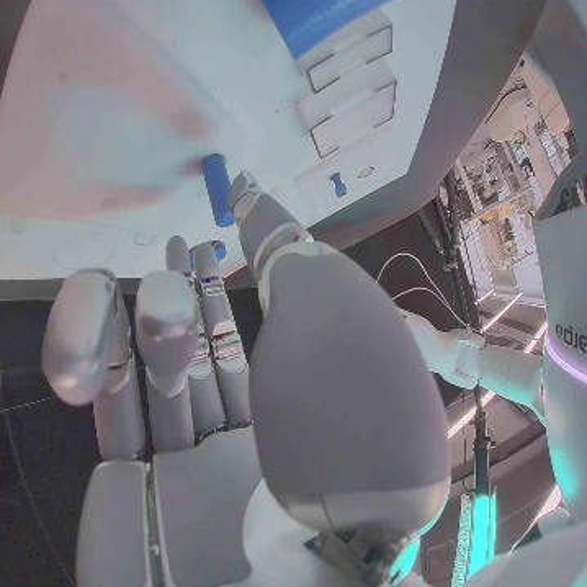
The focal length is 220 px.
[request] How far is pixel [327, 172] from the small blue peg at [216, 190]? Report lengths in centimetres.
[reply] Approximately 14 centimetres.
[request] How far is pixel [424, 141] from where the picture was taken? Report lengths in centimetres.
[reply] Roughly 25 centimetres from the viewpoint.
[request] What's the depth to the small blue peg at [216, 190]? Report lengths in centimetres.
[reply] 13 centimetres.
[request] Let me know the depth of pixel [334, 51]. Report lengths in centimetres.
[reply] Around 10 centimetres.
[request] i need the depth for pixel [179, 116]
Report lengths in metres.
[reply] It's 0.10 metres away.
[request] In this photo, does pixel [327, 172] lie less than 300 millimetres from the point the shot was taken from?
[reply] yes
